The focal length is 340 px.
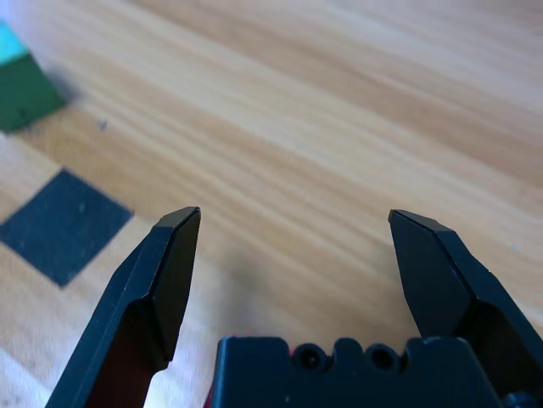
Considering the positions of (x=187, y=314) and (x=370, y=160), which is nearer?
(x=187, y=314)

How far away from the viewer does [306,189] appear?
0.607 feet

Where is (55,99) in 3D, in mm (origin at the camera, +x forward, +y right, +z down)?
(206, -130, -63)

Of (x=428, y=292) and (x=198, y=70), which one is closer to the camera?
(x=428, y=292)

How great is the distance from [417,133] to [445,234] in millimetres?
126

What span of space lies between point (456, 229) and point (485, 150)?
0.06 metres

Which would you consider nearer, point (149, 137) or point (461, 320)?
point (461, 320)

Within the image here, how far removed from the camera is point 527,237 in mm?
171

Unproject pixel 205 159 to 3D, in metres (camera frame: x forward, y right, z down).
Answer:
(0.195, -0.035, -0.025)

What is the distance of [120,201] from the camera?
180 mm

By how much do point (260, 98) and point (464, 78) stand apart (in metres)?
0.14

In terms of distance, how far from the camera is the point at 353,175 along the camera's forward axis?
0.19 metres

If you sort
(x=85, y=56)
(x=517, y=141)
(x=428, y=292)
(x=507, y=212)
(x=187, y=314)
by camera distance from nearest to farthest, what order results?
(x=428, y=292) → (x=187, y=314) → (x=507, y=212) → (x=517, y=141) → (x=85, y=56)

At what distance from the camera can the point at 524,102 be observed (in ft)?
0.72

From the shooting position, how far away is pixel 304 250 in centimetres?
16.7

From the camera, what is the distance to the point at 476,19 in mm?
267

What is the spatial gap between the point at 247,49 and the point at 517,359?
23.7 centimetres

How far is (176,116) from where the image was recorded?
21.1 centimetres

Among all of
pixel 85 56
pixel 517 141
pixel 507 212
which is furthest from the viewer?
pixel 85 56

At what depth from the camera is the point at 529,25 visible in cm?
26.4

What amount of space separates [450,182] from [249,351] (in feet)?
0.56

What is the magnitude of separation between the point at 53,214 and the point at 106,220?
29 mm

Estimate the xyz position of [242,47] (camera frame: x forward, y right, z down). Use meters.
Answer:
(0.246, -0.018, -0.115)
